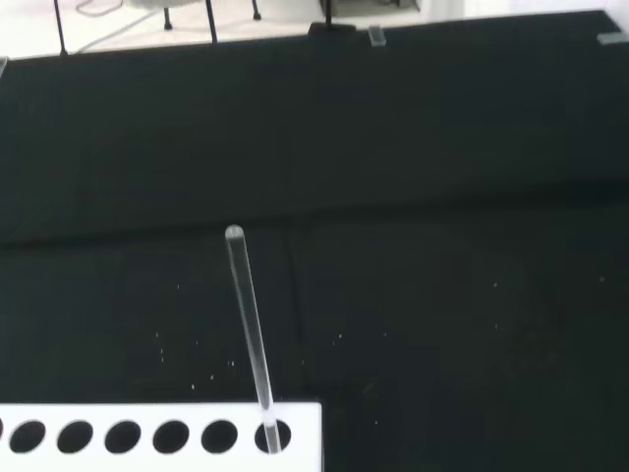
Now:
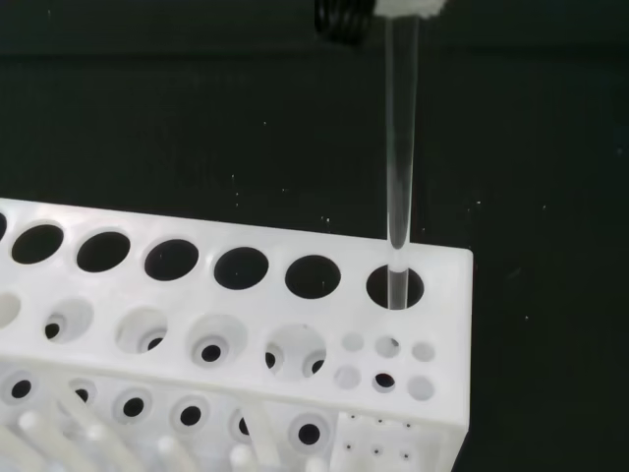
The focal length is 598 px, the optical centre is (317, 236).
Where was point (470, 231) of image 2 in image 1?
[335, 359]
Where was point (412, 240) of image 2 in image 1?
[295, 371]
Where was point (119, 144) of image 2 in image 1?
[63, 316]
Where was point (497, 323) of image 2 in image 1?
[356, 429]
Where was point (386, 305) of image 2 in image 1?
[267, 450]
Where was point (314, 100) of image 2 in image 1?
[215, 261]
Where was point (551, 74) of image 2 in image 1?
[387, 222]
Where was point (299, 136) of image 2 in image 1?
[205, 293]
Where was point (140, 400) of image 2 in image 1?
out of view
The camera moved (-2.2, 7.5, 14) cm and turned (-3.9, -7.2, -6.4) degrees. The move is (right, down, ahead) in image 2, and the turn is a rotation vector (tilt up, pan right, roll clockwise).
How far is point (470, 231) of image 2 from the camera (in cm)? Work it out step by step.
Same point in image 1: (335, 359)
Lens distortion: small
Without the rotation = (335, 359) rotated by (3.9, 7.2, 6.4) degrees = (398, 324)
Shift in y = 324 - 231 = 93 px
Pixels from centre = 324 - 236 = 88 px
Depth = (focal length * move down - pixels from centre * move ahead) / shift = (598 * 7.5 - 88 * 14) / 93 = (4485 - 1232) / 93 = 3253 / 93 = 35.0 cm
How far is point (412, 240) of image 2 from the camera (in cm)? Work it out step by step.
Same point in image 1: (295, 371)
Lens distortion: small
Without the rotation = (295, 371) rotated by (3.9, 7.2, 6.4) degrees = (357, 330)
Shift in y = 330 - 240 = 90 px
Pixels from centre = 330 - 236 = 94 px
Depth = (focal length * move down - pixels from centre * move ahead) / shift = (598 * 7.5 - 94 * 14) / 90 = (4485 - 1316) / 90 = 3169 / 90 = 35.2 cm
